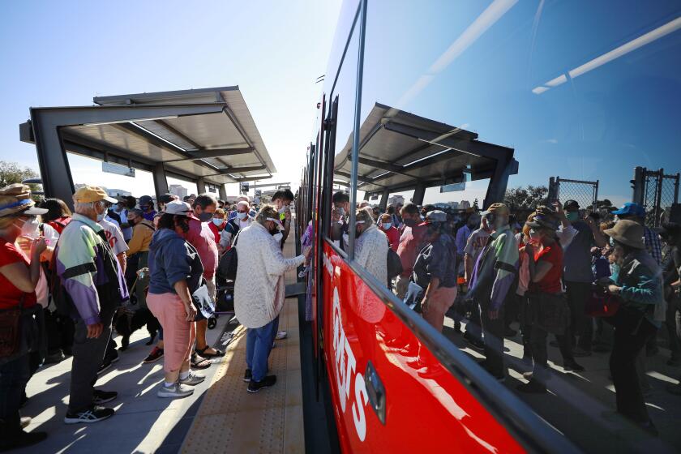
Which is further into the scene, the point at (598, 116) or the backpack at (229, 263)?
A. the point at (598, 116) B. the backpack at (229, 263)
Answer:
B. the backpack at (229, 263)
Which is further into the scene, the baseball cap at (92, 195) or the point at (588, 189)?
A. the baseball cap at (92, 195) B. the point at (588, 189)
Answer:
A. the baseball cap at (92, 195)
Which is further into the scene, the person wearing face mask at (88, 301) or the point at (516, 386)?
A. the person wearing face mask at (88, 301) B. the point at (516, 386)
Answer:
A. the person wearing face mask at (88, 301)
Find the depth of the point at (629, 133).
A. 0.408 meters B. 0.809 meters
Answer:
B. 0.809 meters
